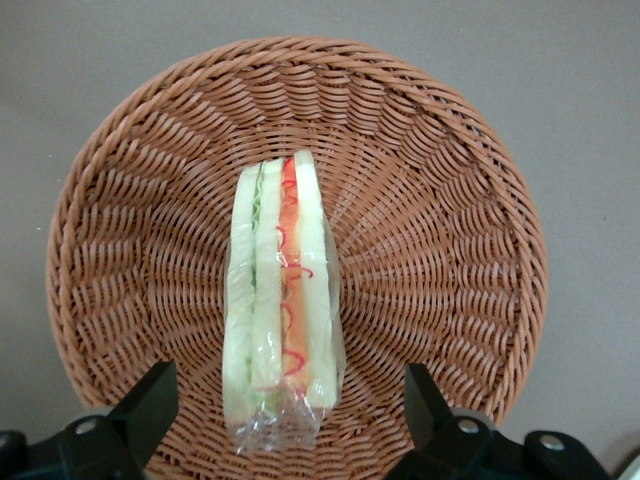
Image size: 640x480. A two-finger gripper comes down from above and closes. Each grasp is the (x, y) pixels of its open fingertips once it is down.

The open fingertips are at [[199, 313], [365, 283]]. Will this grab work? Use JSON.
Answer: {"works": true}

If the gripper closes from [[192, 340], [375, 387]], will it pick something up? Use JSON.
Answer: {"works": true}

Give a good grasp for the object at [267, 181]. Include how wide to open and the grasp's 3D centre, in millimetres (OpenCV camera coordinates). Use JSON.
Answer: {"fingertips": [[206, 288], [356, 269]], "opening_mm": 74, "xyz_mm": [-20, 16, 188]}

